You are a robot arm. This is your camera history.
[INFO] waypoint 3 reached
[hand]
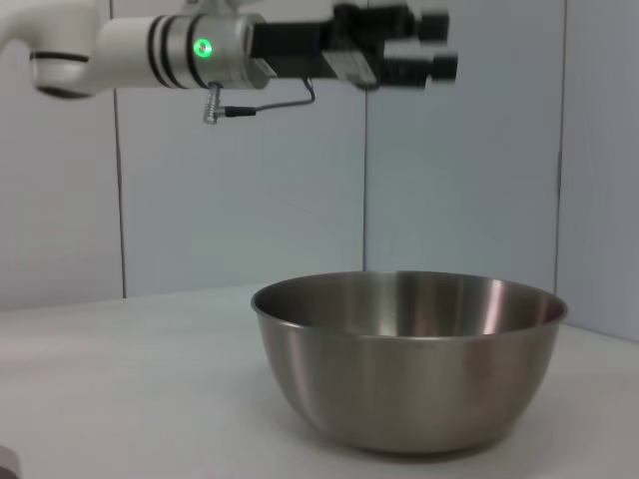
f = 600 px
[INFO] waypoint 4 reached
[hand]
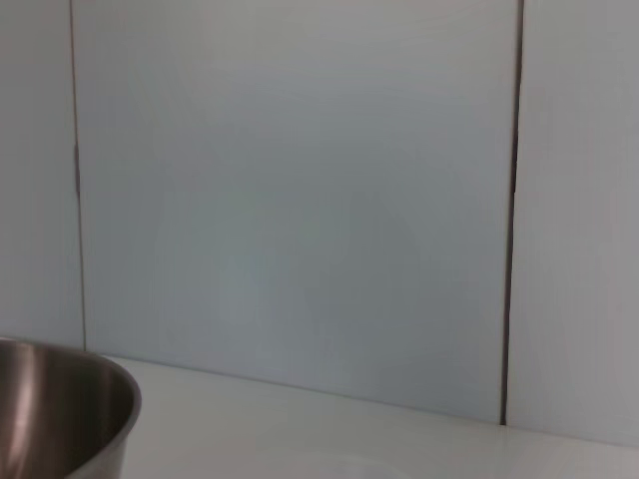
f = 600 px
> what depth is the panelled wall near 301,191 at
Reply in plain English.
Looking through the camera, the panelled wall near 301,191 is about 48.3 centimetres away.
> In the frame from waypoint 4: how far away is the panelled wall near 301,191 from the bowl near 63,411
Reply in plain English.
In the real scene, the bowl near 63,411 and the panelled wall near 301,191 are separated by 25.5 centimetres, point to point.
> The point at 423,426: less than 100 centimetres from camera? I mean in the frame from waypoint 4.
Yes
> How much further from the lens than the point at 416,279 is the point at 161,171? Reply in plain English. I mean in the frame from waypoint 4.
The camera's distance to the point at 161,171 is greater than its distance to the point at 416,279 by 8.4 centimetres.
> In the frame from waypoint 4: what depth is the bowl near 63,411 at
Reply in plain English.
The depth at the bowl near 63,411 is 28.0 centimetres.
